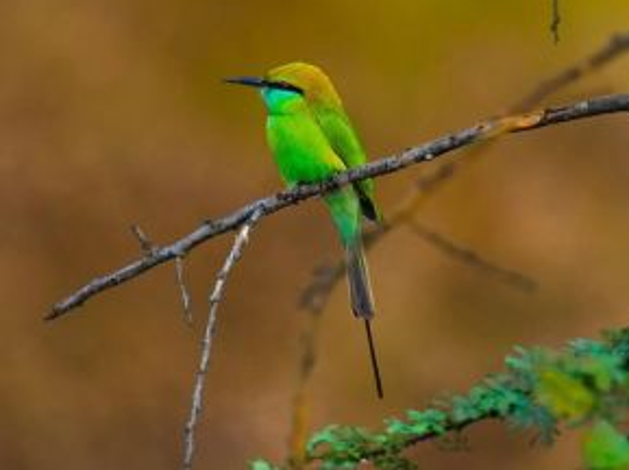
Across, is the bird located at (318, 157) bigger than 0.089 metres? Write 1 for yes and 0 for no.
0
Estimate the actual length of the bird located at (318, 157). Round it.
It measures roughly 0.2 metres.
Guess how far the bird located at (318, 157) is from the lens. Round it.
1.4 metres, roughly.
